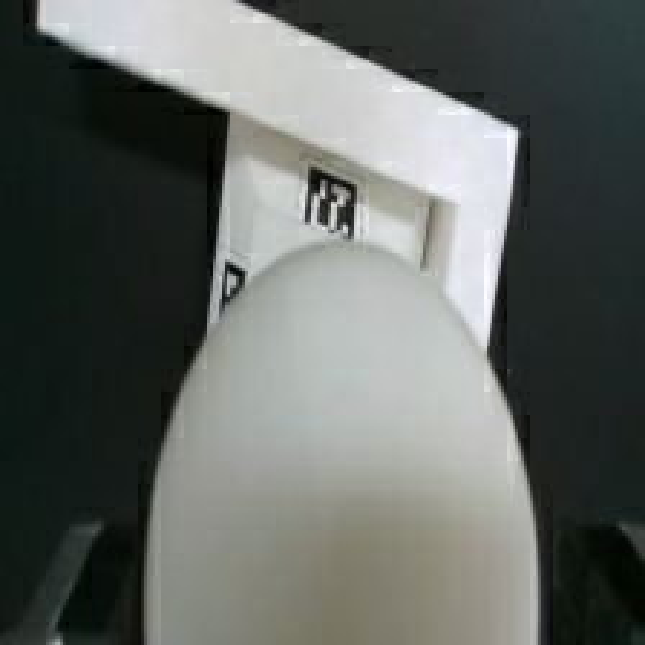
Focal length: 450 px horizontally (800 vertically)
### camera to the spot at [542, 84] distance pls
The distance between the lens and the spot at [542, 84] is 20.3 centimetres.

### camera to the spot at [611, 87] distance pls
The distance between the lens and the spot at [611, 87] is 20.6 centimetres.

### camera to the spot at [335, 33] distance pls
The distance between the lens and the spot at [335, 33] is 19.1 centimetres.

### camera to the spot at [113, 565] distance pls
The distance between the lens and the spot at [113, 565] is 7.4 centimetres.

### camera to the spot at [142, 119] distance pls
The distance between the lens and the spot at [142, 119] is 18.7 centimetres.

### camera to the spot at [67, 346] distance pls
The distance between the lens and the spot at [67, 346] is 19.3 centimetres.

